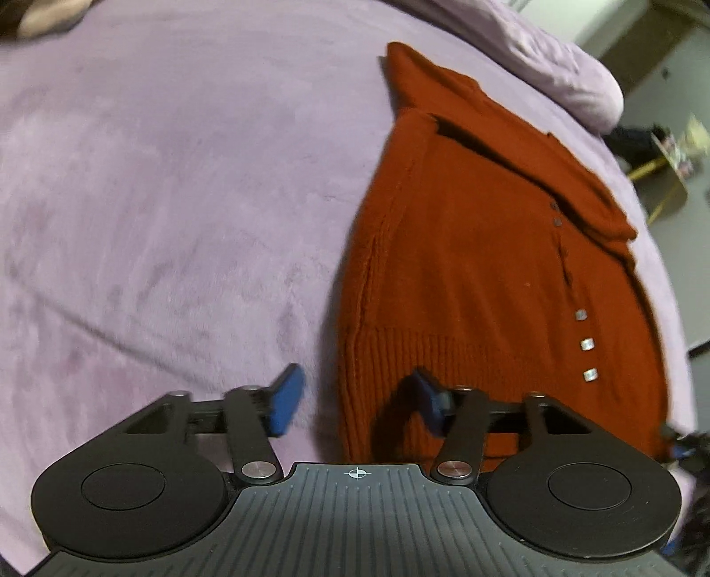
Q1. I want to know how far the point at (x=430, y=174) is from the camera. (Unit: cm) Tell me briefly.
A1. Around 25 cm.

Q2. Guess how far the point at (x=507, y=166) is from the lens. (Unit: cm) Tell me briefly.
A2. About 31 cm from the camera.

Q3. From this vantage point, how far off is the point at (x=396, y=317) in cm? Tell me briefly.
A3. The depth is 17 cm.

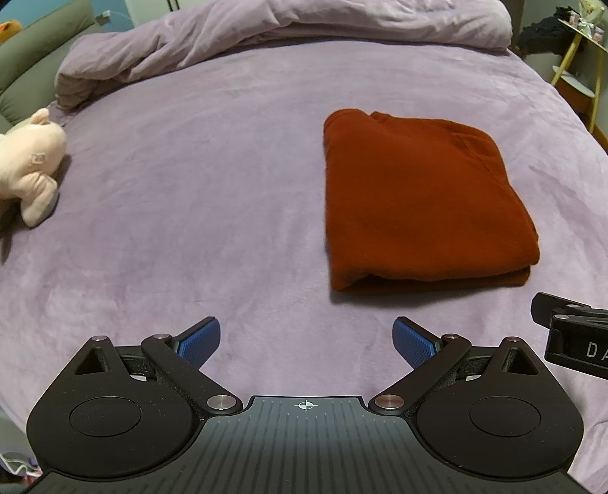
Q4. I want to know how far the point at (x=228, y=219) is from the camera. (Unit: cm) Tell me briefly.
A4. Around 33 cm.

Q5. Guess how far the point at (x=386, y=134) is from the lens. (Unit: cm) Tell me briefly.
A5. About 31 cm from the camera.

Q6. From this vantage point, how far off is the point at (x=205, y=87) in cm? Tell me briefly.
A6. The depth is 55 cm.

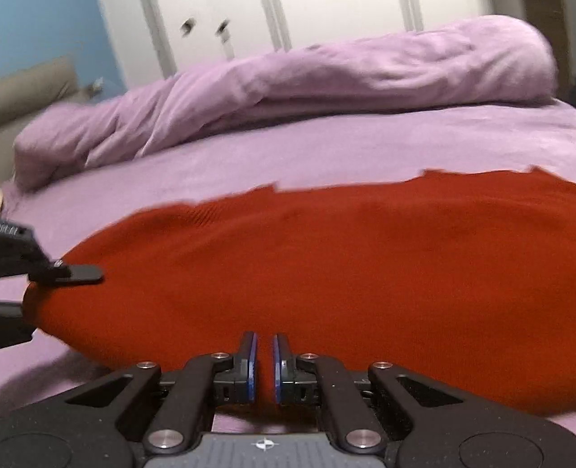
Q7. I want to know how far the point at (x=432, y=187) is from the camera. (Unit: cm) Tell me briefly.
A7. Around 30 cm.

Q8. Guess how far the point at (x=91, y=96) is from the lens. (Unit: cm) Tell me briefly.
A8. About 180 cm from the camera.

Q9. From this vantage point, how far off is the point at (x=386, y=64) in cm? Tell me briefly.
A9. The depth is 61 cm.

